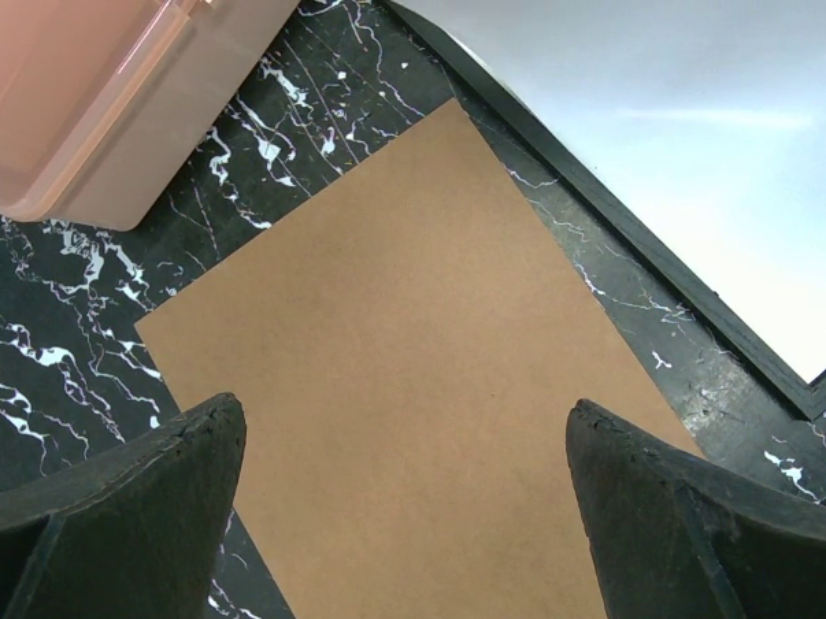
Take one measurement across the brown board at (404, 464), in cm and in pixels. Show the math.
Physical size ≈ 30.1 cm
Endpoints: (265, 561), (610, 322)
Size in pixels = √((610 - 265)² + (561 - 322)²) = 420 px
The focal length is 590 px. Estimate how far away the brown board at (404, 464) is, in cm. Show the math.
Depth = focal length × physical size / size in pixels = 590 × 30.1 / 420 = 42.3 cm
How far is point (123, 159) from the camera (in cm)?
39.8
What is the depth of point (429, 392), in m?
0.42
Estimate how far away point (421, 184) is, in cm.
43.2
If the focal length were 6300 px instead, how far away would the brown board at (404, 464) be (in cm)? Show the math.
Depth = focal length × physical size / size in pixels = 6300 × 30.1 / 420 = 451.5 cm
